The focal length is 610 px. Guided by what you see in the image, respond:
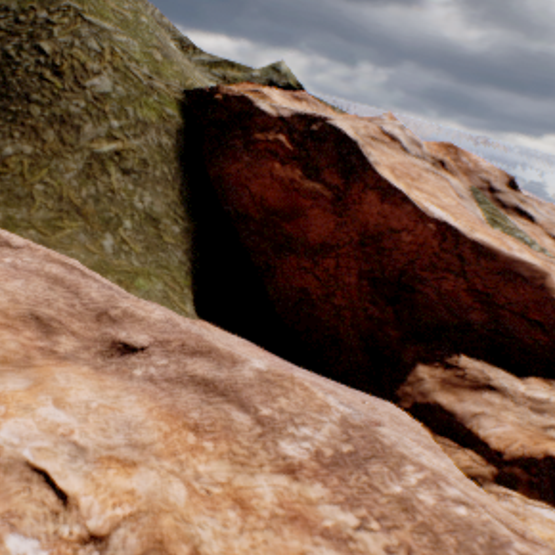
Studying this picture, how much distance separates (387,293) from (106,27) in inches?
875

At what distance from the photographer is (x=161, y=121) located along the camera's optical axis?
33.8m

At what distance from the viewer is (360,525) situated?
14.7m

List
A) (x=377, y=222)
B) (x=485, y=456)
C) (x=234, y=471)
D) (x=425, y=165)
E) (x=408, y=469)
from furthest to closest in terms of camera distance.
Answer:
1. (x=425, y=165)
2. (x=377, y=222)
3. (x=485, y=456)
4. (x=408, y=469)
5. (x=234, y=471)

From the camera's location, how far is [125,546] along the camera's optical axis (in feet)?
41.5

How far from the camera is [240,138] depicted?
34.3 m

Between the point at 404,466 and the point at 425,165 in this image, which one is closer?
the point at 404,466

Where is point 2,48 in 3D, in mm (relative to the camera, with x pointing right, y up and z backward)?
(-15008, 12569, -31449)

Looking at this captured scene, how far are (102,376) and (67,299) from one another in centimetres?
383

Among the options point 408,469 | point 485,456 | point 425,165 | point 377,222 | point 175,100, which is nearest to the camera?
point 408,469

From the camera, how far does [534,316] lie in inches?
1224

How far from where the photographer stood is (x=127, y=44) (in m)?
35.4

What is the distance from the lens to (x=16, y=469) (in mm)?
13485

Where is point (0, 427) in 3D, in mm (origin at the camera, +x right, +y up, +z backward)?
(-7110, -3862, -14534)

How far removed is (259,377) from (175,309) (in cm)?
952

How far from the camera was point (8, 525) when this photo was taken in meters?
12.1

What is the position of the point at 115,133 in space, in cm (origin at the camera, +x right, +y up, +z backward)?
(-856, 758, -3119)

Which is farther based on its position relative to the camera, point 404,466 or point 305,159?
point 305,159

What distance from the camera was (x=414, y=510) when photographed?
1553cm

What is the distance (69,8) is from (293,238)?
1913 centimetres

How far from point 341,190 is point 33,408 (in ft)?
65.9

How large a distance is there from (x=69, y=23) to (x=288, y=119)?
45.2 ft

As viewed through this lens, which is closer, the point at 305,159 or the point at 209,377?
the point at 209,377
